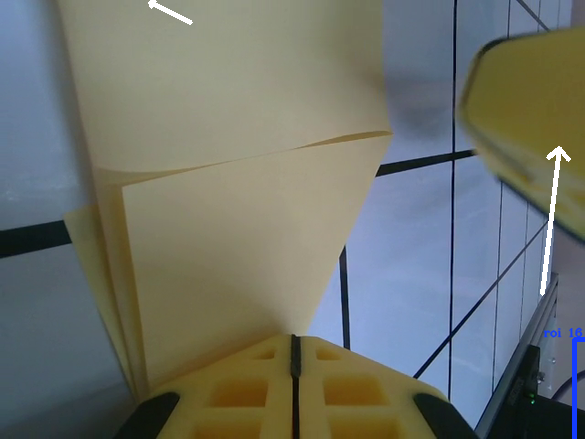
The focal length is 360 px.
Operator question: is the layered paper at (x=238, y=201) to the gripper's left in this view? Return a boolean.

True

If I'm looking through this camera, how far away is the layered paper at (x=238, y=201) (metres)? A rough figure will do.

Around 0.08 m

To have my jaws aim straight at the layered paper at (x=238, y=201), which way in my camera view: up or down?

Up

